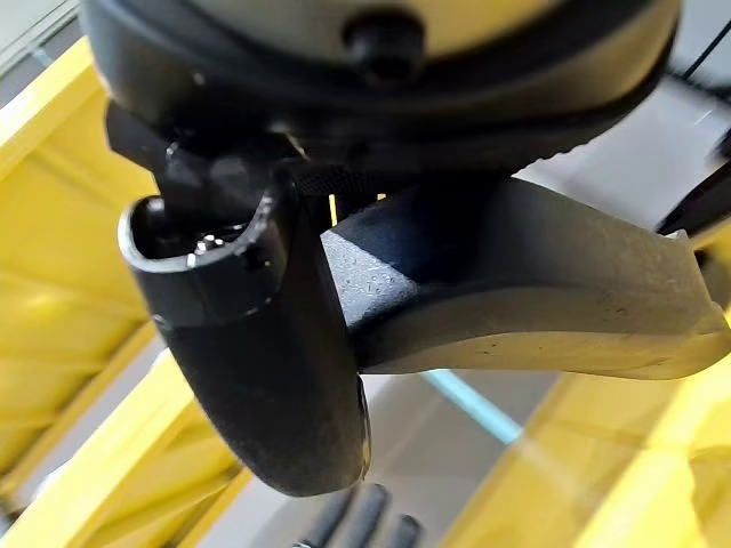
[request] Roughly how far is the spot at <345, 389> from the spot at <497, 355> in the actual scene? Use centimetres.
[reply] 5.3 cm
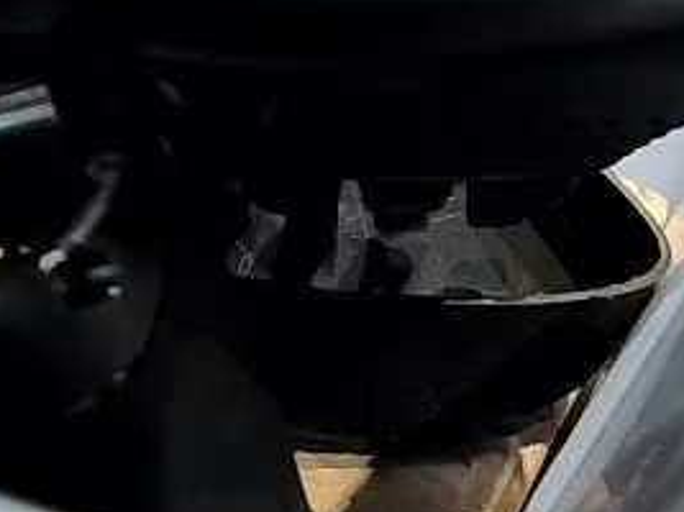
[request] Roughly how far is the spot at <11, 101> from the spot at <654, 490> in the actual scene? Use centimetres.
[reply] 11.1 cm
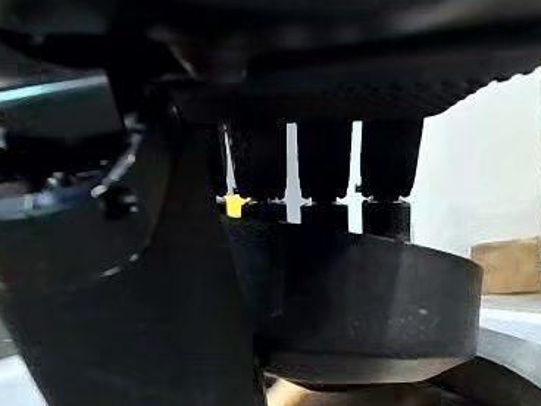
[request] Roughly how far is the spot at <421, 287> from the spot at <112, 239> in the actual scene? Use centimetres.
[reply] 9.2 cm
